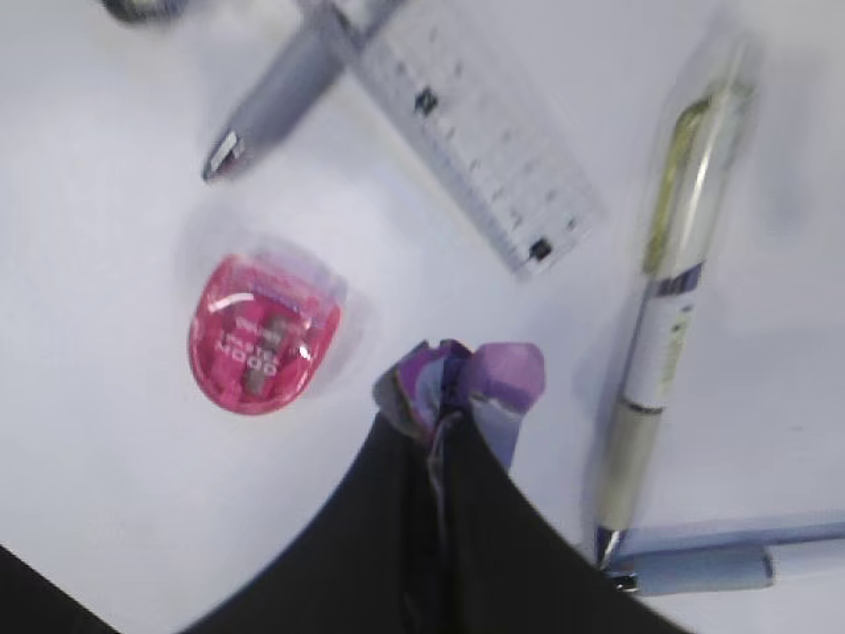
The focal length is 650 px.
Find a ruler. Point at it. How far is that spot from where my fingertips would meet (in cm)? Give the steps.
Where the fingertips would meet: pixel (418, 427), depth ≈ 12.1 cm
Ruler: pixel (417, 56), depth ≈ 16.5 cm
Forward = object depth - fingertip depth = 16.5 - 12.1 = 4.4 cm
Right of the fingertips ≈ -0.1 cm
Down from the fingertips ≈ -8.5 cm
Distance = sqrt(forward^2 + right^2 + down^2) = sqrt(4.4^2 + (-0.1)^2 + (-8.5)^2) = 9.6 cm
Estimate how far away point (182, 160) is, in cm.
18.2
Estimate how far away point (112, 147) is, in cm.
18.3
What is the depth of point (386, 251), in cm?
18.6
